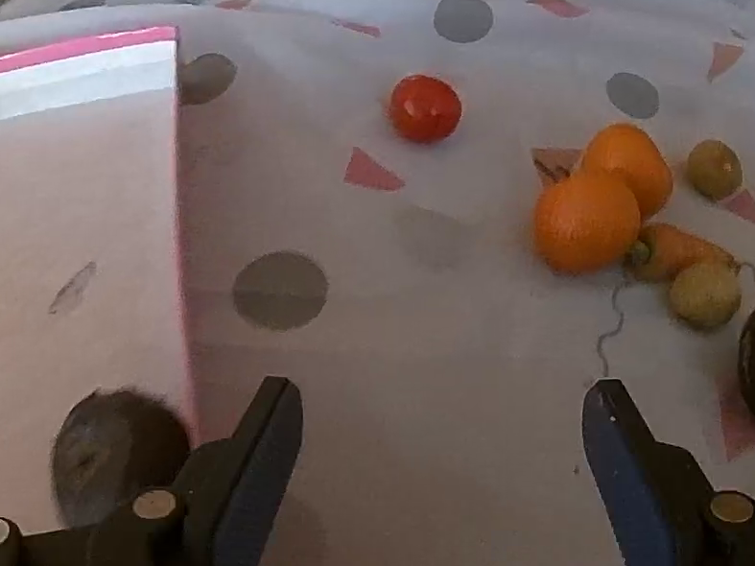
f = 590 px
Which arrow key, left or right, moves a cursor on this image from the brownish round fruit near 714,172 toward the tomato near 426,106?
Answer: Left.
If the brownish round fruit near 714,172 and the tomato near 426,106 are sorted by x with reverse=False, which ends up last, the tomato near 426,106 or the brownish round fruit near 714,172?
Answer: The brownish round fruit.
